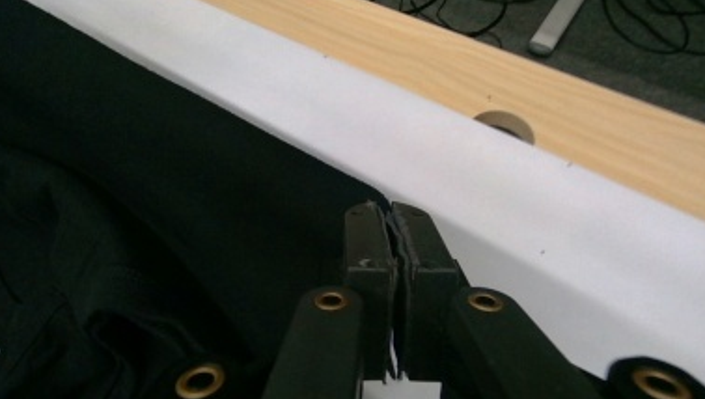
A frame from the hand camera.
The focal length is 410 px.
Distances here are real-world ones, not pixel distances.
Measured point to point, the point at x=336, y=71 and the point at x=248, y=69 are 7.2 centimetres apart.
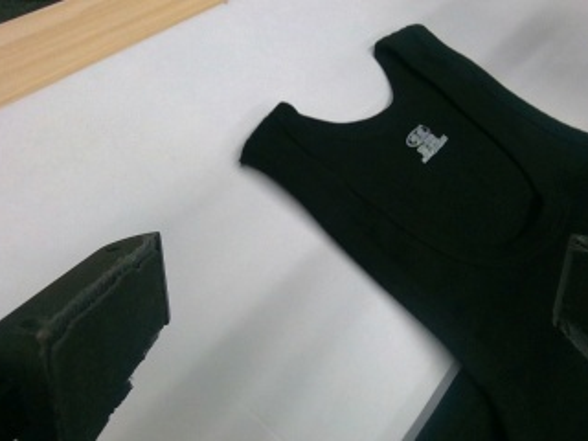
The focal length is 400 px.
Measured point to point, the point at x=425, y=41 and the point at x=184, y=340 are 29.2 centimetres apart.
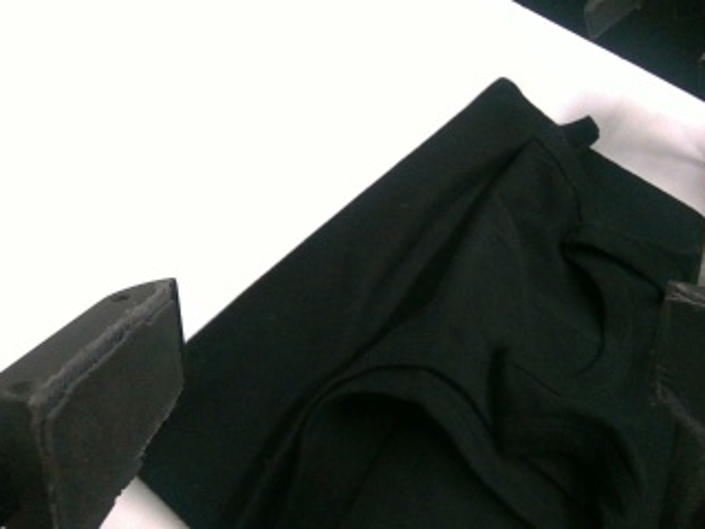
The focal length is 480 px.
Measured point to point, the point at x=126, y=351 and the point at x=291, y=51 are 33.9 centimetres apart.
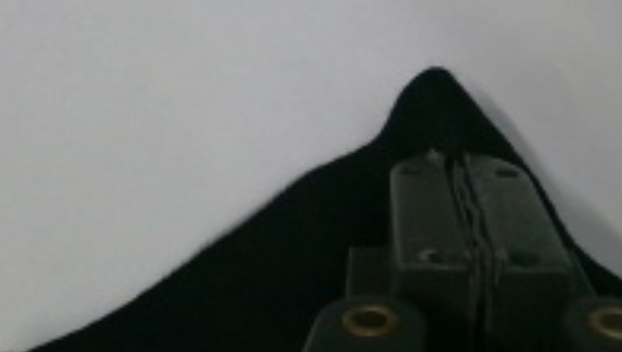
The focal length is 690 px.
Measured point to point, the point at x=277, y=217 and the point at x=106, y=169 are 5.0 centimetres apart.
